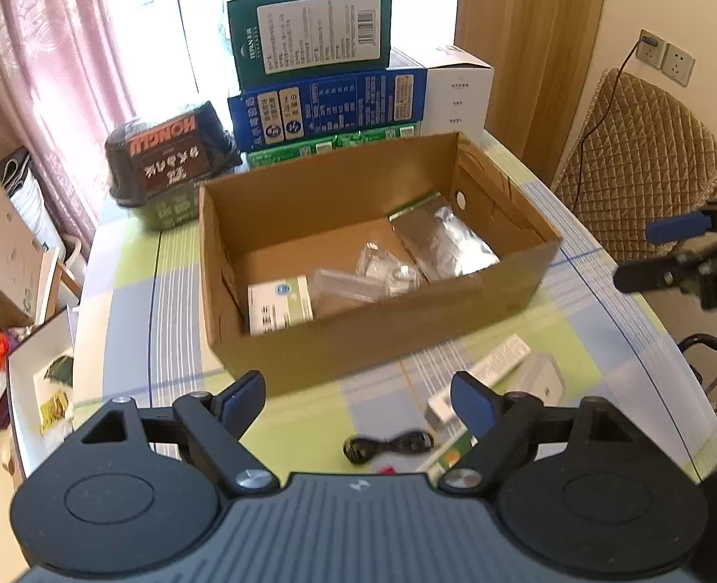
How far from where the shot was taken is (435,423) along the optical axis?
0.32m

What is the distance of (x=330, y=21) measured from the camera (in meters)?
0.34

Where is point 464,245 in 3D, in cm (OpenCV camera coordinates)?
(12.3, -5.3, 40.0)

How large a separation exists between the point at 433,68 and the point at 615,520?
0.56 meters

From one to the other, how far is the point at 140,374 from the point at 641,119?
1125mm

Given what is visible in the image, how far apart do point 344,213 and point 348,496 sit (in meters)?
0.44

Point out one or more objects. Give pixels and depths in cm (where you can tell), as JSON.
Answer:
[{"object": "silver foil pouch", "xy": [443, 241], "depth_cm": 41.4}, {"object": "clear plastic packet", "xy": [347, 289]}, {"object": "small crumpled bag", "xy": [390, 269], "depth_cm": 43.4}, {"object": "long white carton", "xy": [498, 363], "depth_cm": 33.5}, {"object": "open cardboard box", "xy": [382, 336], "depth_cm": 32.1}, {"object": "stacked retail boxes", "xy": [328, 104], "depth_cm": 43.6}]

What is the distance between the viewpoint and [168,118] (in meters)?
0.39

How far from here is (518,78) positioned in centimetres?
70.0

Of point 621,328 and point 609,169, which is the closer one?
point 621,328

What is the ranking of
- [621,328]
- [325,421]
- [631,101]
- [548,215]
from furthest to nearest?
[631,101], [548,215], [621,328], [325,421]

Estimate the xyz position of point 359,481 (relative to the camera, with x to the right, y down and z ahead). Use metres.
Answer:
(0.000, 0.036, 0.061)

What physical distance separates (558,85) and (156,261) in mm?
1038

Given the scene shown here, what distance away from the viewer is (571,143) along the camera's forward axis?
0.91 m

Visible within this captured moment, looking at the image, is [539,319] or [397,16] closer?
[539,319]

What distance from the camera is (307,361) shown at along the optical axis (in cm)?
31.4

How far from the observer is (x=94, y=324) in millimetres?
405

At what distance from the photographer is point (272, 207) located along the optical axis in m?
0.43
